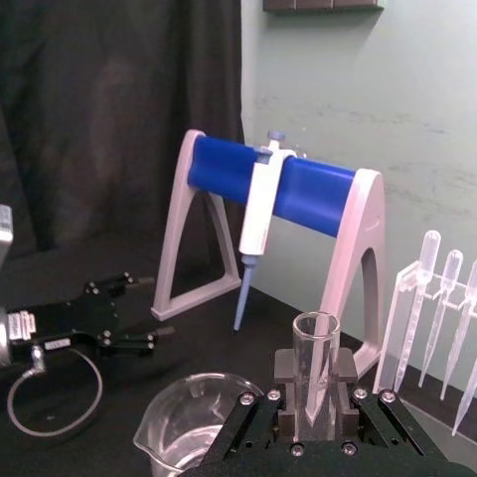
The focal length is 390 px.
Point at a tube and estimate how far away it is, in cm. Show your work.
Position in the image: (316, 328)
Opposite edges: (294, 376), (336, 376)
Size in pixels = 336 - 294 = 42 px
True size: about 1.5 cm
Distance from the camera = focal length * true size / size in pixels = 390 * 1.5 / 42 = 13.9 cm
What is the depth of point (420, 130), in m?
0.71
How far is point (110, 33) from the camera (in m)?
0.71
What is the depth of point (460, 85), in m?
0.65
